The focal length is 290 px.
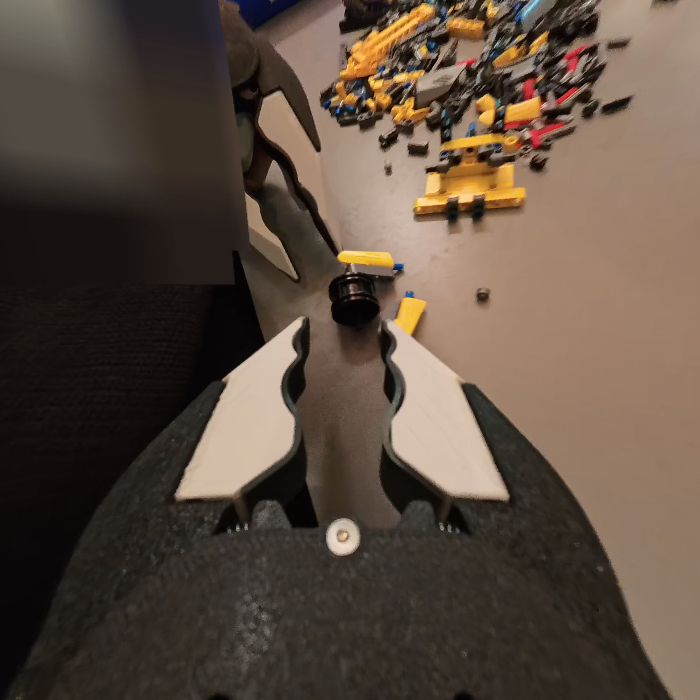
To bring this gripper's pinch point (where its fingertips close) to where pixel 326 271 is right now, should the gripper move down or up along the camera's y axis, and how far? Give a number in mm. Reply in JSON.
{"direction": "up", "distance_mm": 46}

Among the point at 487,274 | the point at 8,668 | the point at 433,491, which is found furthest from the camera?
the point at 487,274

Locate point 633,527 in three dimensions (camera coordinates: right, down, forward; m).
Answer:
(0.118, 0.074, 0.122)

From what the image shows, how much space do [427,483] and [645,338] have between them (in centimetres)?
15.6

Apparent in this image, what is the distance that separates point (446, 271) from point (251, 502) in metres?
0.177

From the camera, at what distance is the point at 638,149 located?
18.4 cm

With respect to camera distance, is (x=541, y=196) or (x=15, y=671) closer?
(x=15, y=671)

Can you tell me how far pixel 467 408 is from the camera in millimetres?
84

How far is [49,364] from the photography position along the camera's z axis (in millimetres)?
122

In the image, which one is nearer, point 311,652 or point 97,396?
point 311,652

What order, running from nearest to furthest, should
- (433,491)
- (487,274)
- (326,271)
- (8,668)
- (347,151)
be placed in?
(433,491) < (8,668) < (487,274) < (326,271) < (347,151)

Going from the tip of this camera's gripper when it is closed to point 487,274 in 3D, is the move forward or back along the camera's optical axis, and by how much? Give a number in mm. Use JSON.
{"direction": "forward", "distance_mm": 31}

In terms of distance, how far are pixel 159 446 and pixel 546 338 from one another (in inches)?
7.06

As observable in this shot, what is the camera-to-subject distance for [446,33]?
276 millimetres

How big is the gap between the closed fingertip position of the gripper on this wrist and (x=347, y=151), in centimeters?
20.3

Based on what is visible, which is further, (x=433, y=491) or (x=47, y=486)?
(x=47, y=486)

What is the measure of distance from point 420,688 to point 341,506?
12.9cm

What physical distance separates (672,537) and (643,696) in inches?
4.86

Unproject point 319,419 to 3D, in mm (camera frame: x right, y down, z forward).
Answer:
(-19, 43, 181)

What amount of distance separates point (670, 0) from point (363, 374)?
363 millimetres

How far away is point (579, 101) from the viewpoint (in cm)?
21.0

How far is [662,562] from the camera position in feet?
0.380

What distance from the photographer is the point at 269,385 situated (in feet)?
0.302

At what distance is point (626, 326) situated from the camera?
150 millimetres

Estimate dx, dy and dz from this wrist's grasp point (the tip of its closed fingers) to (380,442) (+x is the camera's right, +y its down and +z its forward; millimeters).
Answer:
(17, 66, 13)

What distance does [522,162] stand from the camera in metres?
0.207

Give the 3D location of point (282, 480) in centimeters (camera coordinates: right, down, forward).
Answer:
(-1.6, 3.1, 6.9)
